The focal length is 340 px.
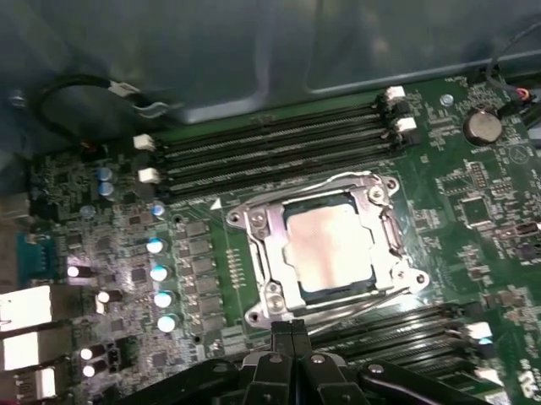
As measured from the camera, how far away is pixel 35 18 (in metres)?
0.119

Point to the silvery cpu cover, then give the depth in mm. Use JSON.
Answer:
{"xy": [264, 245], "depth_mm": 185}

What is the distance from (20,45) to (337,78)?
15.3 cm

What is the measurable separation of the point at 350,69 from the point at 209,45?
3.28 inches

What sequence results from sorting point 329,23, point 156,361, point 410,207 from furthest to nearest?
point 410,207 → point 156,361 → point 329,23

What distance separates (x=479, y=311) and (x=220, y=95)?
17.8 cm

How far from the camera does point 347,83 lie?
204 millimetres

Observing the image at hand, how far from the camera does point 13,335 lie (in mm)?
151

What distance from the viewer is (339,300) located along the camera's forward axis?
0.177 meters

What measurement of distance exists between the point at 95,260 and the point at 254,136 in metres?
0.115

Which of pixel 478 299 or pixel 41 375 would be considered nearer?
pixel 41 375

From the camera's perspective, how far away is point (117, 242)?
7.40 inches

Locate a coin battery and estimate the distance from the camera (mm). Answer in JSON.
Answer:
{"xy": [483, 125], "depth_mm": 202}

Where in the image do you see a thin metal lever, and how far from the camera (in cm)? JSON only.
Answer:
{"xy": [379, 300], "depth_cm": 18.1}

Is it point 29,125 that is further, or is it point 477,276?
point 477,276

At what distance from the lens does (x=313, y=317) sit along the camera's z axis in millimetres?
180

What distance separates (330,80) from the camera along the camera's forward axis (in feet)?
0.641

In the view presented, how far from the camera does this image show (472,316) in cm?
16.7

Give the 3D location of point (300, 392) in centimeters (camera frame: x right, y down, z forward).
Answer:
(1.0, 6.1, 10.8)

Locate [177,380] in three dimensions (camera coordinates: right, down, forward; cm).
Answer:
(-2.6, 5.0, 9.5)
